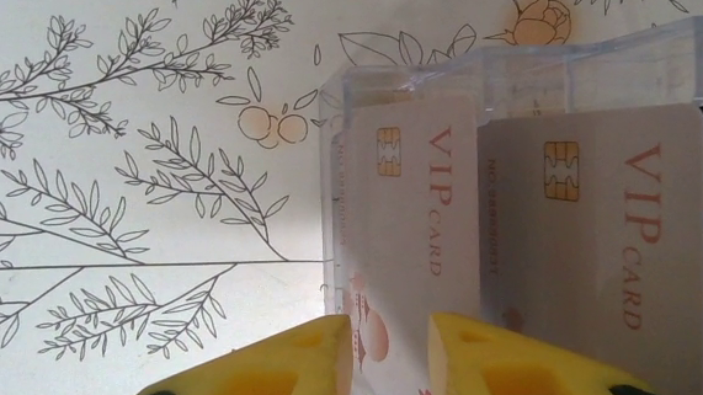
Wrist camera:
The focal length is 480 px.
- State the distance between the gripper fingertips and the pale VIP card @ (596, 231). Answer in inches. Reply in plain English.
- It measures 1.7 in.
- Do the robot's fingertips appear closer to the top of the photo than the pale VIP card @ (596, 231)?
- No.
